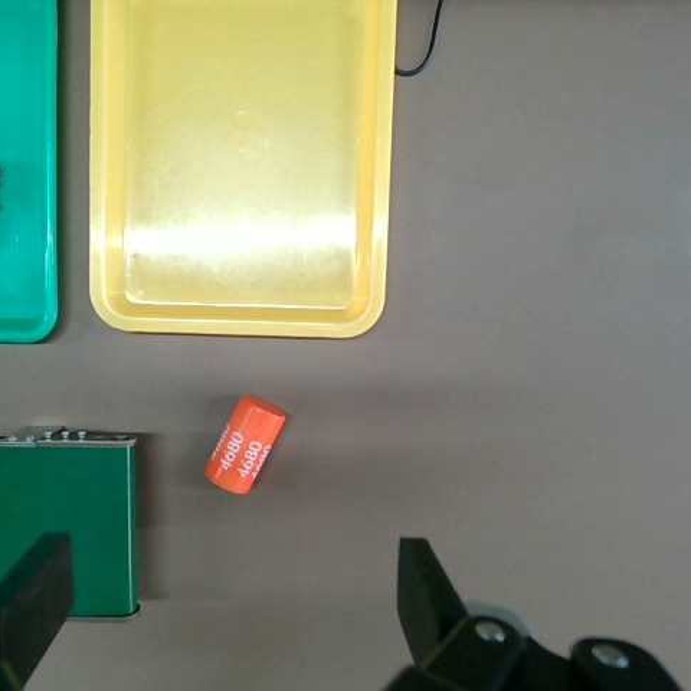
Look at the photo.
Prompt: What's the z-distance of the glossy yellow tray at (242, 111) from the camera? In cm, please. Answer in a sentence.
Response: It's about 51.0 cm away.

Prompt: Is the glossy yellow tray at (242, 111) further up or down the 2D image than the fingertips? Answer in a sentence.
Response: In the 2D image, the glossy yellow tray at (242, 111) appears further up.

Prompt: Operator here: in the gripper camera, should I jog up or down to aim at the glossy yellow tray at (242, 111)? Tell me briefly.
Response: Up, in the image.

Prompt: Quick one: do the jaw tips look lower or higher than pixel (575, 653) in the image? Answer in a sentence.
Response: The jaw tips are higher in the image.

